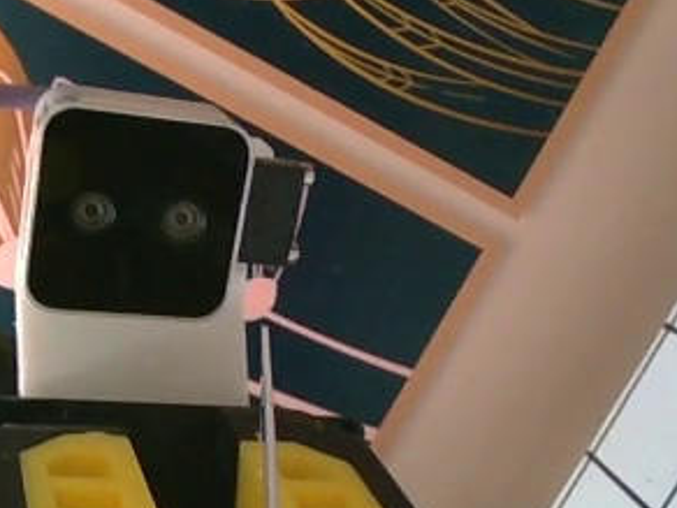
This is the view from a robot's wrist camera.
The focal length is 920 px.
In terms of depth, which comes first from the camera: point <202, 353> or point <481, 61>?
point <202, 353>
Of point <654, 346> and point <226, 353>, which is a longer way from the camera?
point <654, 346>
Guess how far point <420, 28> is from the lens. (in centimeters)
66.5 cm
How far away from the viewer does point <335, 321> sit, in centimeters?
68.5 cm
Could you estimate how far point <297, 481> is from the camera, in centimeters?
15.6 cm
